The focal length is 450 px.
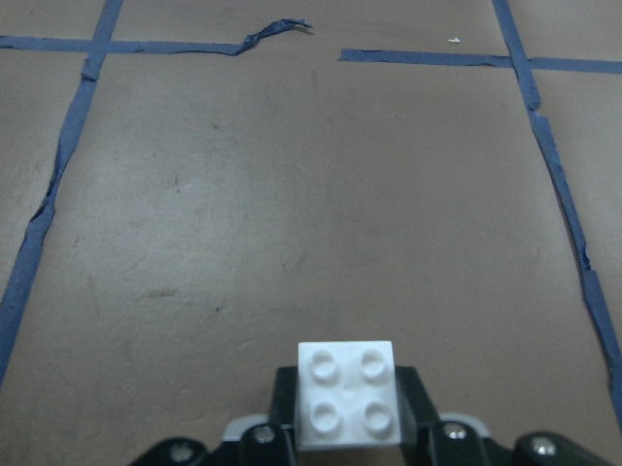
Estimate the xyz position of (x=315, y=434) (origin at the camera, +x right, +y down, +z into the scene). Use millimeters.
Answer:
(1, 62, 139)

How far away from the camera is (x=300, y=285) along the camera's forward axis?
0.190m

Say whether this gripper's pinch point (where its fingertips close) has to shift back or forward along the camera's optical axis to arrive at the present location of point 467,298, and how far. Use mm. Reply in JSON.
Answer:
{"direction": "forward", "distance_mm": 31}

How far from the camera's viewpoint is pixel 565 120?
0.797 feet

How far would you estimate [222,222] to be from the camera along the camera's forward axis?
203 mm

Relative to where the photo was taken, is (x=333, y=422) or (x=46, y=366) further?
(x=46, y=366)

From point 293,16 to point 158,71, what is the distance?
89 mm

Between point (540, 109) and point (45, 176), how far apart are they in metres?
0.255

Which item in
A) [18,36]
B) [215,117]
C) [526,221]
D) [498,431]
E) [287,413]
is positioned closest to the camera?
[287,413]

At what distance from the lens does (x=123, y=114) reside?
0.230 meters

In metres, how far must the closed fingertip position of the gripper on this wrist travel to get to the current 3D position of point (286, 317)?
0.040

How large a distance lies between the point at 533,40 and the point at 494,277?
0.166 metres

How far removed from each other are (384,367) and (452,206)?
96mm

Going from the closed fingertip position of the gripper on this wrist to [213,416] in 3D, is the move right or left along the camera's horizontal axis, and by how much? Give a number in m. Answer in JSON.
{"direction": "left", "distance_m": 0.048}

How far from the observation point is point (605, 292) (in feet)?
0.640

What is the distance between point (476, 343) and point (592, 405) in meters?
0.048

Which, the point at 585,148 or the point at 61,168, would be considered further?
the point at 585,148

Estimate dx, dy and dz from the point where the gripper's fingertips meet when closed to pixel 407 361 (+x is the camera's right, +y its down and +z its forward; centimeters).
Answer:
(2.5, -0.7, 1.7)

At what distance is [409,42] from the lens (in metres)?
0.267

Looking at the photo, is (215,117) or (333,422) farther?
(215,117)

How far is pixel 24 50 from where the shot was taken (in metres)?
0.248

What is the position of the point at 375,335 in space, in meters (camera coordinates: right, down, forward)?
(0.025, 0.041, 0.181)

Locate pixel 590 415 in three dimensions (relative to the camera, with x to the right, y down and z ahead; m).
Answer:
(0.105, 0.069, 0.171)

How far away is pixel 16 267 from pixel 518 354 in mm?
209

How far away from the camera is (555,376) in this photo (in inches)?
6.97

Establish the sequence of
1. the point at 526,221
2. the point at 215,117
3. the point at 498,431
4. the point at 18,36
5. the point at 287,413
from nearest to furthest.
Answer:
the point at 287,413 < the point at 498,431 < the point at 526,221 < the point at 215,117 < the point at 18,36

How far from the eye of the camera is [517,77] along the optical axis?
0.257m
